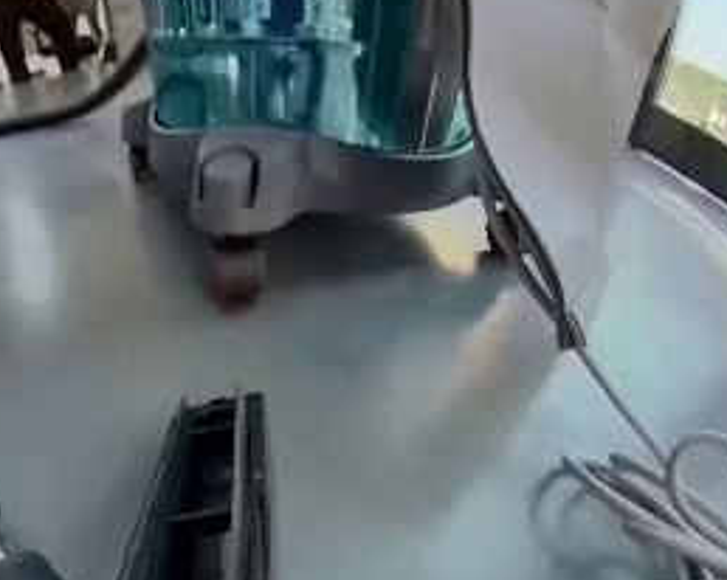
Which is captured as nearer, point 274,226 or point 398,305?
point 274,226

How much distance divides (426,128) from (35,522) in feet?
1.23

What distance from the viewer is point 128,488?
174 millimetres

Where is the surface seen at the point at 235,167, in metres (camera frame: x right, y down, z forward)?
(-0.078, -0.083, 0.288)

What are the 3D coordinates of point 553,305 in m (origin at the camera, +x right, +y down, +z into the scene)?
(0.087, 0.003, 0.212)

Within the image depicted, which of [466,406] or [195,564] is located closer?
[195,564]

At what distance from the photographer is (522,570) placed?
0.636 ft

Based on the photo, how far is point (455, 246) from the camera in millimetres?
466

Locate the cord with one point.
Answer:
(717, 556)

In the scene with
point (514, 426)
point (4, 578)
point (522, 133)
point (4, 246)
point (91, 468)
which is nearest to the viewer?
point (4, 578)

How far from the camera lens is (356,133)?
0.35 m

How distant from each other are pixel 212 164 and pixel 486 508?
0.866 feet

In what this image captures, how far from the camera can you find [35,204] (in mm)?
462

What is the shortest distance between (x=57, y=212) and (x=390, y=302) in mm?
390

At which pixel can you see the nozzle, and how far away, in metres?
(195, 578), 0.094 metres

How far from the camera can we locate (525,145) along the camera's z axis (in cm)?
23.6

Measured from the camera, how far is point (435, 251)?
0.45m

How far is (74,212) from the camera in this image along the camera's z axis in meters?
0.44

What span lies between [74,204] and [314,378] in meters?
0.40
